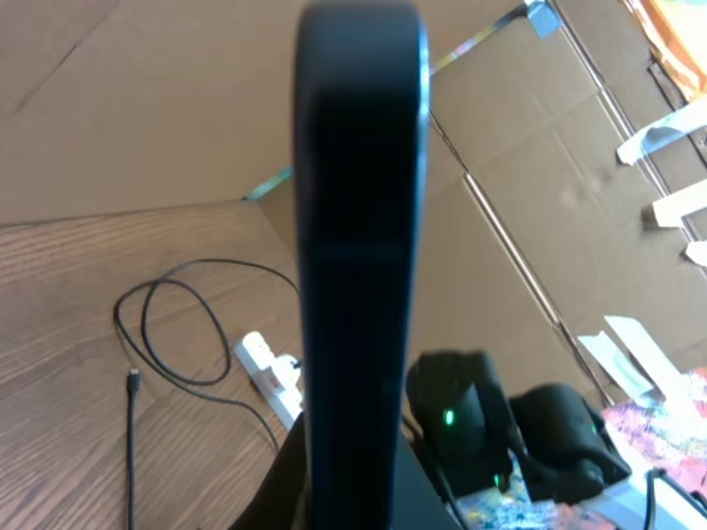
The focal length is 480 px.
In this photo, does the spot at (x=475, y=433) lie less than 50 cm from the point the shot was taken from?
Yes

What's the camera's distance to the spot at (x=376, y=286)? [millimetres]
~49 mm

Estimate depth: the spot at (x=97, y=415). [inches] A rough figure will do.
~20 in

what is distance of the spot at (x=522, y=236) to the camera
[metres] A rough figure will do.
~1.03 m

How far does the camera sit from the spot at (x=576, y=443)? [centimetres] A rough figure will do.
~35 cm

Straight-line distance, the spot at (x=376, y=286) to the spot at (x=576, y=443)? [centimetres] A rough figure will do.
~37 cm

